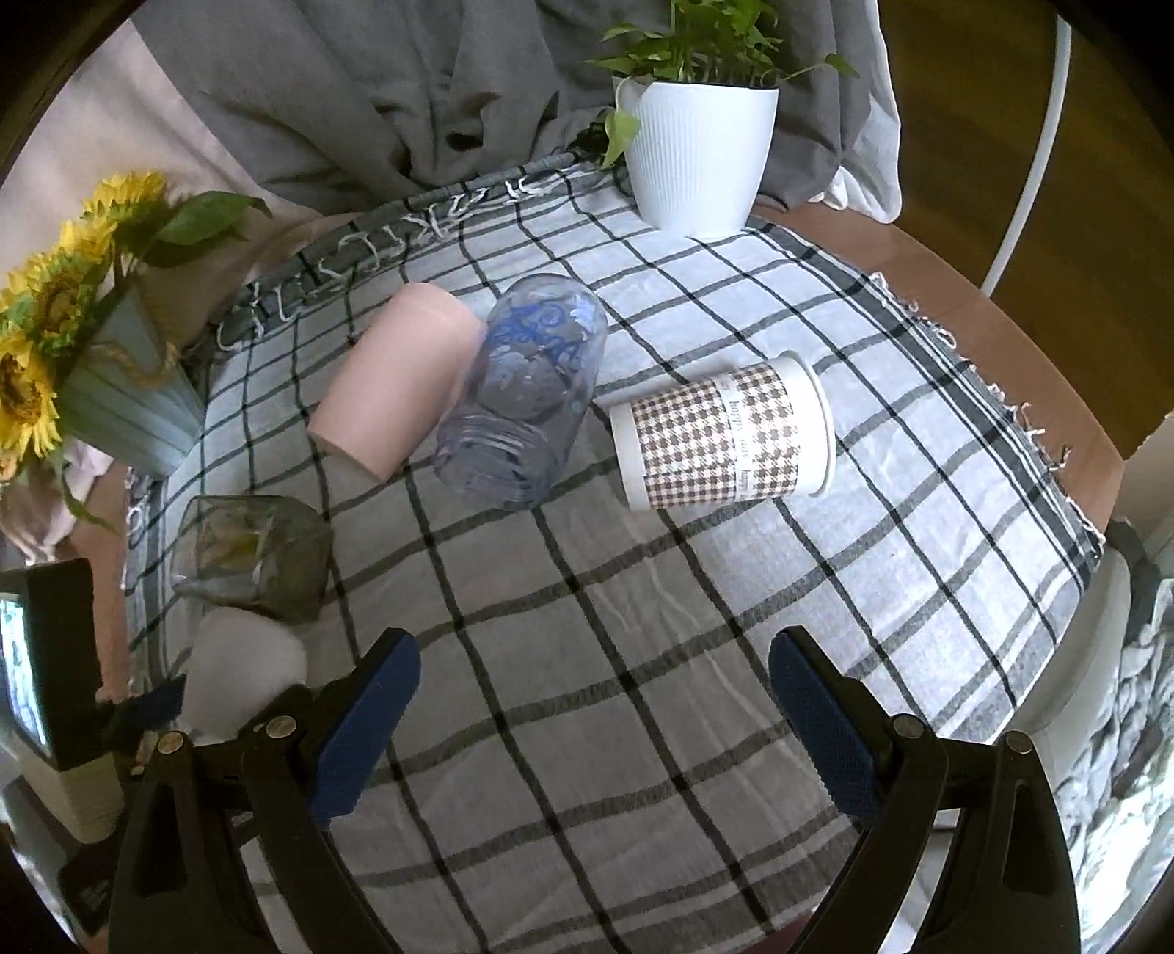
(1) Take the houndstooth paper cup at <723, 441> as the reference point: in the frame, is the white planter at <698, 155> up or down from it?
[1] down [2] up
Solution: 2
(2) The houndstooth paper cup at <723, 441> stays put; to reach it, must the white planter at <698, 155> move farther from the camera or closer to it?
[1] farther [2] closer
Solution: 2
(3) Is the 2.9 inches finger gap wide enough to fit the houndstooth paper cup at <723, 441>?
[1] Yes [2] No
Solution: 1
